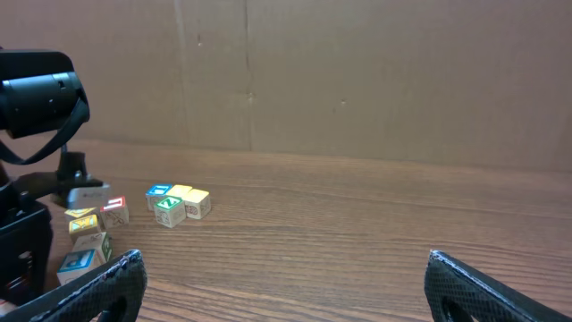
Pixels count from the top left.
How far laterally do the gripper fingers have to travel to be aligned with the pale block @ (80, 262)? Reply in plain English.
Relative to the jaws, the side-to-side position of the pale block @ (80, 262) is 21.5 centimetres left.
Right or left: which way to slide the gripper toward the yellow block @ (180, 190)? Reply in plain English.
In the photo, the yellow block @ (180, 190) is found to the left of the gripper.
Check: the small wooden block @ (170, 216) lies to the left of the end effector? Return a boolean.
true
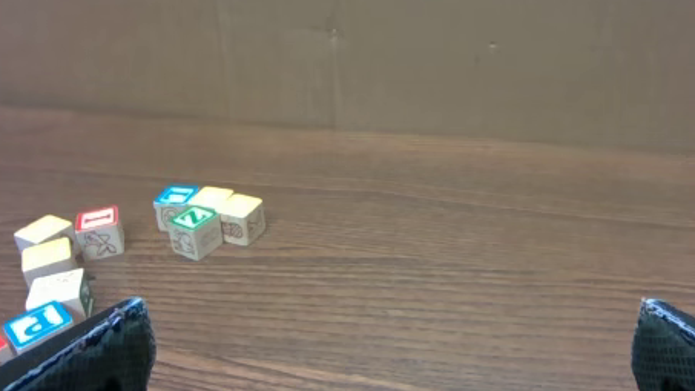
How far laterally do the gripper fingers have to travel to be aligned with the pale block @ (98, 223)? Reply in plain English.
Relative to the jaws, the side-to-side position of the pale block @ (98, 223) is 23.7 centimetres left.
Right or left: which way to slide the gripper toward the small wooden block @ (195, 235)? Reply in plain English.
In the photo, the small wooden block @ (195, 235) is found to the left of the gripper.
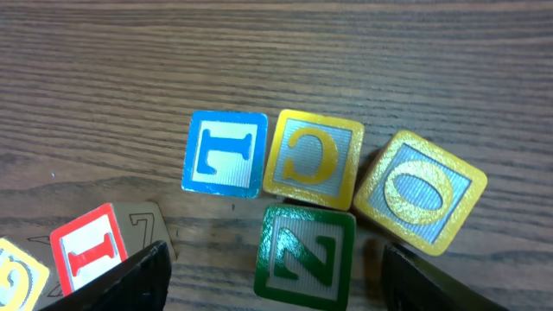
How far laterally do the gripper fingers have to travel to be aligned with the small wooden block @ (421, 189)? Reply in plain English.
Relative to the jaws, the side-to-side position of the small wooden block @ (421, 189) is 4.5 centimetres right.
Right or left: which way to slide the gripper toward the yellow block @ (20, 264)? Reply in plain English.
In the photo, the yellow block @ (20, 264) is found to the left of the gripper.
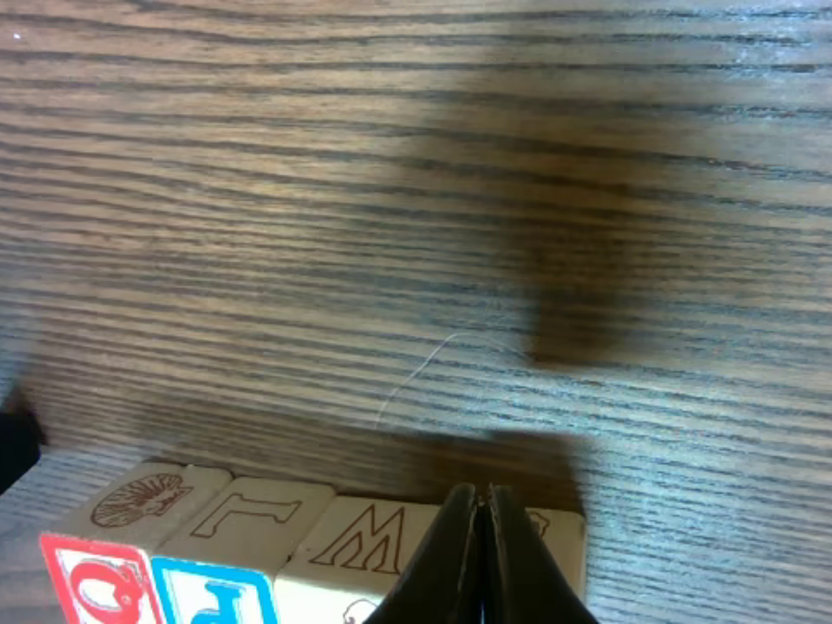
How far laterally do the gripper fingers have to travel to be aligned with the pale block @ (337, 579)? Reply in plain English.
Relative to the jaws, the side-to-side position of the pale block @ (337, 579) is 2.9 centimetres left.
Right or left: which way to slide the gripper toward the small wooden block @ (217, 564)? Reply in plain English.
In the photo, the small wooden block @ (217, 564) is found to the left of the gripper.
